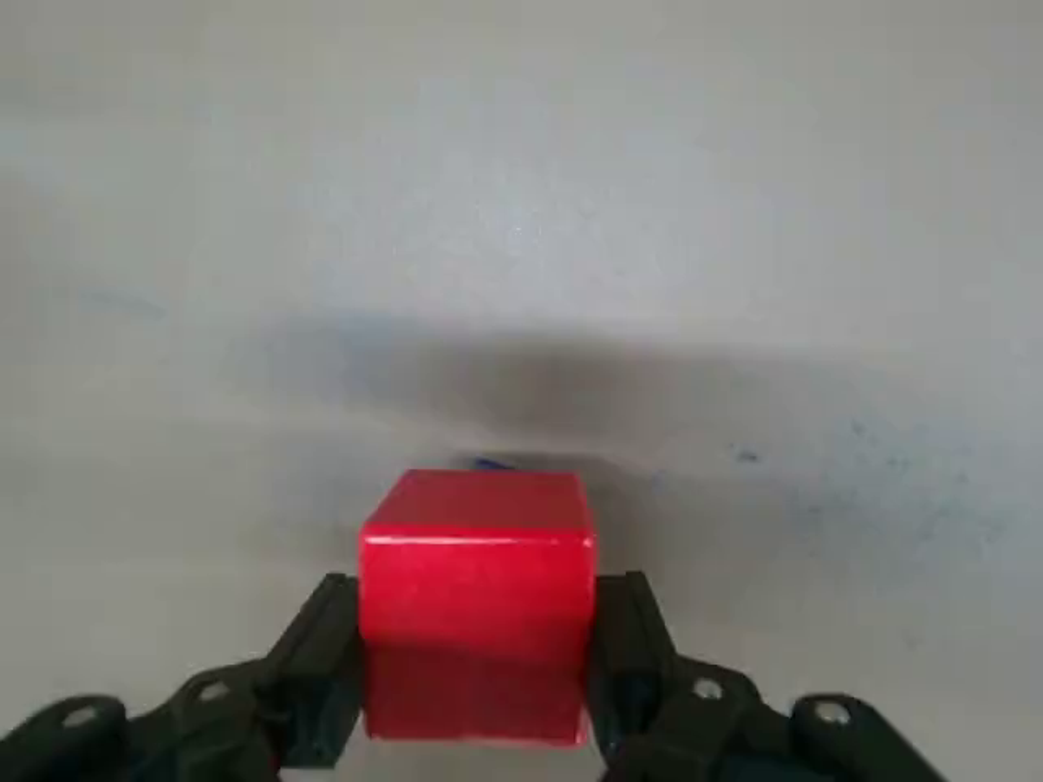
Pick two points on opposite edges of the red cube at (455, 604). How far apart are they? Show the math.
Physical size ≈ 4.6 cm
Edge pixels: (358, 602), (594, 609)
Size in pixels = √((594 − 358)² + (609 − 602)²) = 236 px
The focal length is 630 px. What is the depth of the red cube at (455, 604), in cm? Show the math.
Depth = focal length × physical size / size in pixels = 630 × 4.6 / 236 = 12.3 cm
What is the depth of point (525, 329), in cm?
22.3
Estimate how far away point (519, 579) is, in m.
0.121
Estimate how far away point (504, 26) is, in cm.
21.0
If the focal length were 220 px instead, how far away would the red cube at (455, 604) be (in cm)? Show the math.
Depth = focal length × physical size / size in pixels = 220 × 4.6 / 236 = 4.3 cm
